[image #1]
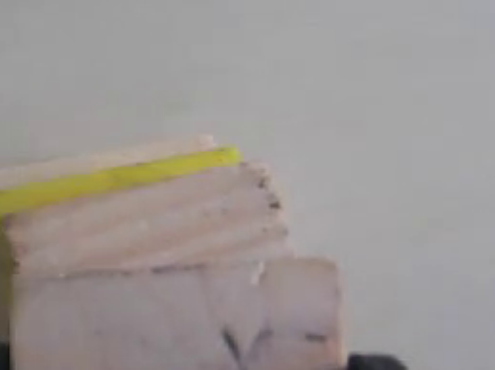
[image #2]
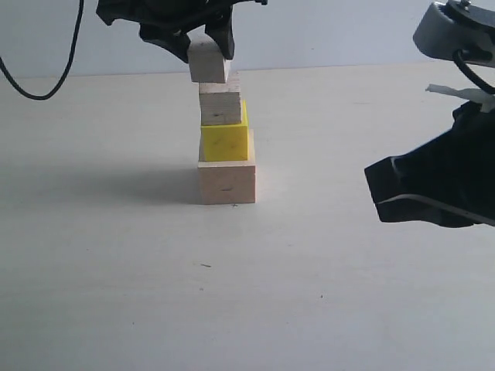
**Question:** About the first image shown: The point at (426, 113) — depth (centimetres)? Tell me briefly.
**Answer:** Close to 38.8 centimetres.

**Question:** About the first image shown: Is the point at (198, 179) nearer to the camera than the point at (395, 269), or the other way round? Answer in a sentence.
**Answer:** The point at (198, 179) is nearer the lens.

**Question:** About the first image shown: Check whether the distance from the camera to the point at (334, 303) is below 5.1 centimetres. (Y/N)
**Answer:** N

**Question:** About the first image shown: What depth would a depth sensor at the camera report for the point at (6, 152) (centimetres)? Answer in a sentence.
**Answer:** It's 34.2 centimetres away.

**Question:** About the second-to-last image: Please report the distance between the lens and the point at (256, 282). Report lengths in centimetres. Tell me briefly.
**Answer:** Depth: 11.0 centimetres.

